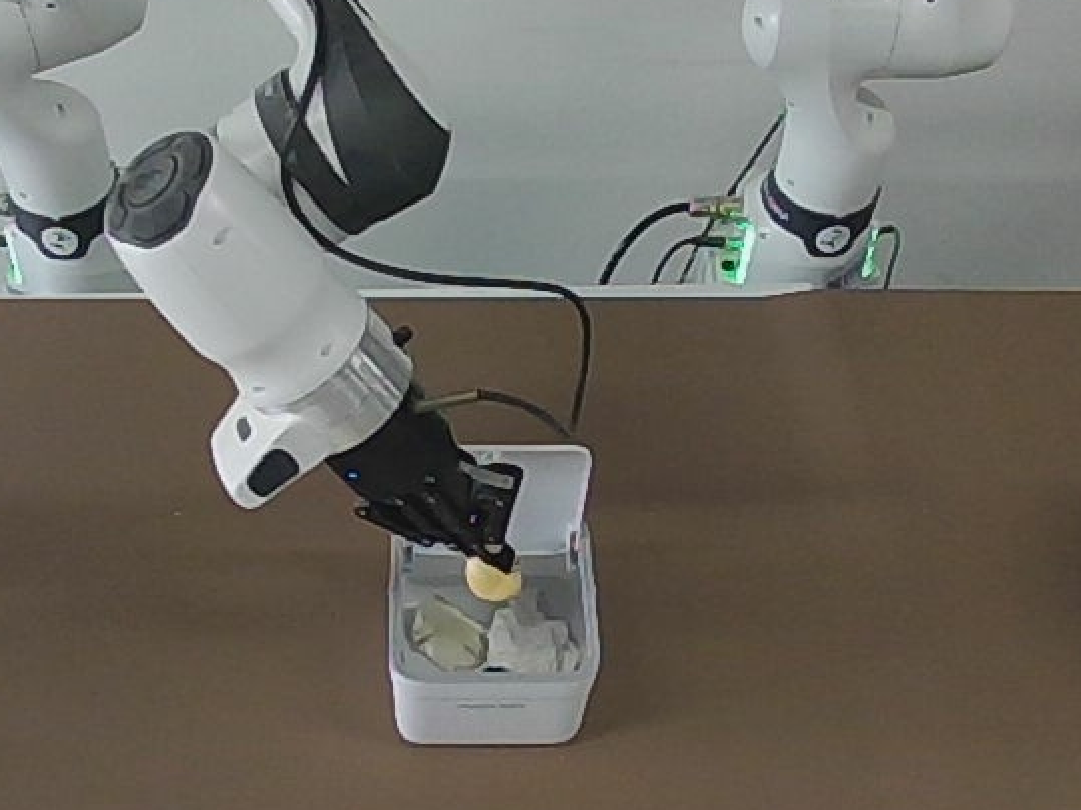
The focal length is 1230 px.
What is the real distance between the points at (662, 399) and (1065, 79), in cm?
109.5
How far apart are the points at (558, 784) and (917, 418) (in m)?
0.51
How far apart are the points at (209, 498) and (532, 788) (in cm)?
39.2
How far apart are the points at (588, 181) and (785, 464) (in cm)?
94.1
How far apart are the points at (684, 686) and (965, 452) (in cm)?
37.6
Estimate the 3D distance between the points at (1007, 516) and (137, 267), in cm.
81.1
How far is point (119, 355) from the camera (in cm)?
119.1
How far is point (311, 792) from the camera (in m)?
0.93
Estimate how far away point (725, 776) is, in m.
0.95
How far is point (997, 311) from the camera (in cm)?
124.0
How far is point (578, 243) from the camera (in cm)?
202.1
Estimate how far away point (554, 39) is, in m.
1.72
